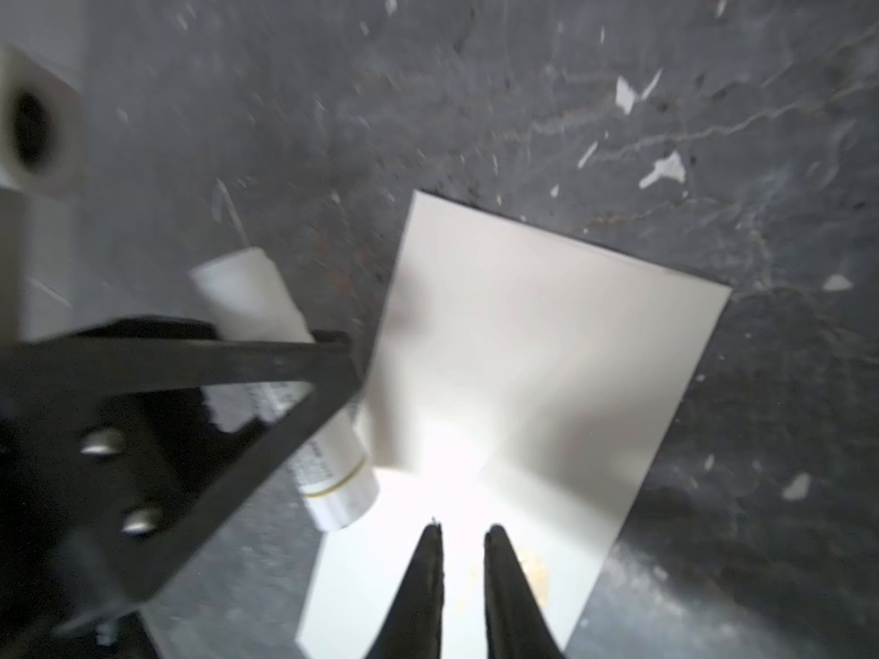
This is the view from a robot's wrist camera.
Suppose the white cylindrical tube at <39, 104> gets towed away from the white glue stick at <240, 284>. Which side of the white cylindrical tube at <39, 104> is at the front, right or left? Left.
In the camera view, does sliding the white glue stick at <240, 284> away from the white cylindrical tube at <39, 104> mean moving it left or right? Right.
